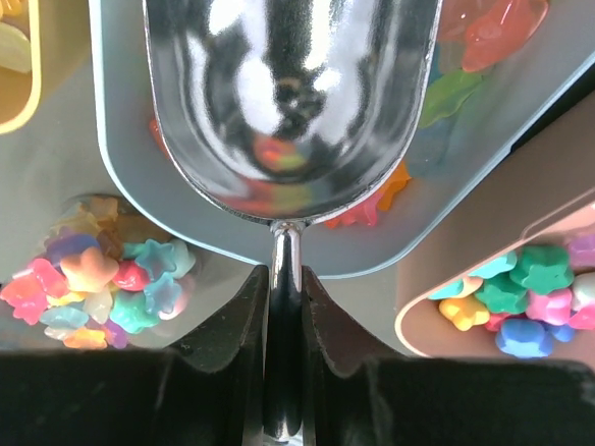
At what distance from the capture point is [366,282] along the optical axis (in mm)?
222

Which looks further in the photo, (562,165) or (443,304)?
(443,304)

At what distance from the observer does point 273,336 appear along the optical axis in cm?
10.8

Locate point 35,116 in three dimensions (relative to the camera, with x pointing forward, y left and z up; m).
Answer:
(0.170, 0.113, 0.046)

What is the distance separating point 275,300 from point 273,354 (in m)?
0.015

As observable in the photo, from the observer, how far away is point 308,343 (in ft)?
0.296

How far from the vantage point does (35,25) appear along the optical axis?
91 millimetres

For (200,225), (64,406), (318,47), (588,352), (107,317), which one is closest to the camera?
(64,406)

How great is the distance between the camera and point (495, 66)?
108mm

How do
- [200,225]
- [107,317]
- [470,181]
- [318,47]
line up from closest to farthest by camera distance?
[318,47], [470,181], [200,225], [107,317]

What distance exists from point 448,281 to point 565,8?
85mm

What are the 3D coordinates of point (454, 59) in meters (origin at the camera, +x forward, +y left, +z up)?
(0.108, -0.043, 0.045)

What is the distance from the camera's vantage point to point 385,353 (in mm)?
81

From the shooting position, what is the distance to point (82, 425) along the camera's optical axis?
30mm

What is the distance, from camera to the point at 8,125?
115 millimetres

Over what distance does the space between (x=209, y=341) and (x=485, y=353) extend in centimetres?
16.2

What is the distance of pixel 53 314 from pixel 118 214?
5.8 centimetres

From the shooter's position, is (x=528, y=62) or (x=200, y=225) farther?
(x=200, y=225)

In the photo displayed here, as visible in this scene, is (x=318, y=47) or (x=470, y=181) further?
(x=470, y=181)

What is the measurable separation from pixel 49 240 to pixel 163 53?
0.453 feet

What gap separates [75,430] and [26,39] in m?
0.141

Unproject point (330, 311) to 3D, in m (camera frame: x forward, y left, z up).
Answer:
(0.105, -0.009, -0.023)

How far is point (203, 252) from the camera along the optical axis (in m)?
0.226
